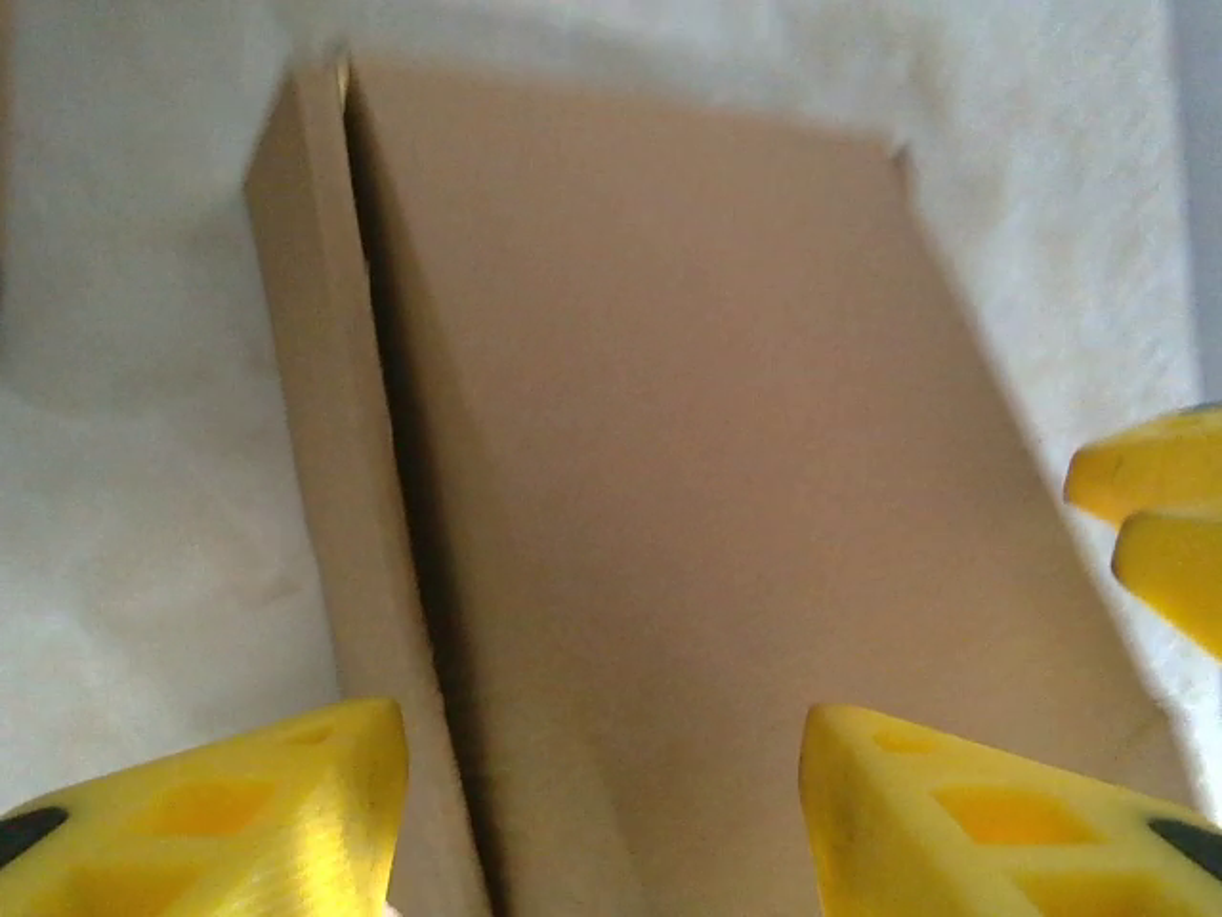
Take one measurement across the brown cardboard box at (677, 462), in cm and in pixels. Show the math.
Physical size ≈ 15.9 cm
Edges: (317, 552), (996, 384)
Size in the image = √((996 − 317)² + (552 − 384)²) = 699 px
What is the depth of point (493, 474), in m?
0.105
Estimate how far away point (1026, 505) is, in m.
0.174
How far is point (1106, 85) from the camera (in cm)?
43.1
